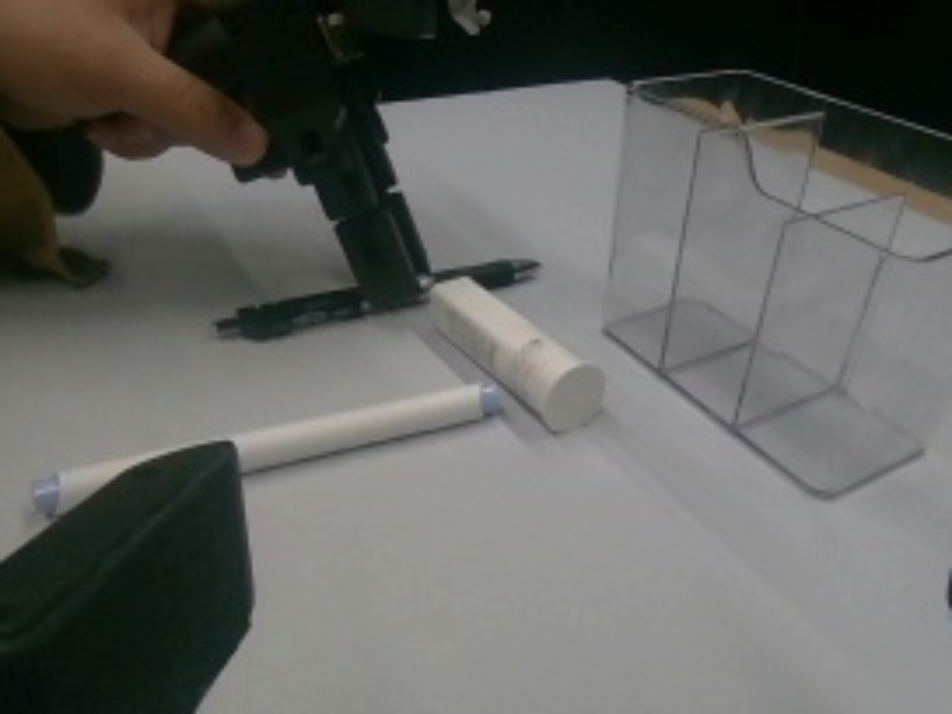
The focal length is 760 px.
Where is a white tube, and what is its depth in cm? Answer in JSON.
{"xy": [558, 383], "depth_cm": 25.8}
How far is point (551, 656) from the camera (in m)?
0.20
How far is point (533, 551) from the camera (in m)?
0.23
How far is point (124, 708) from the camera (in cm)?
6.4
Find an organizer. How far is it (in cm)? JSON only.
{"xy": [824, 225], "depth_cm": 21.3}
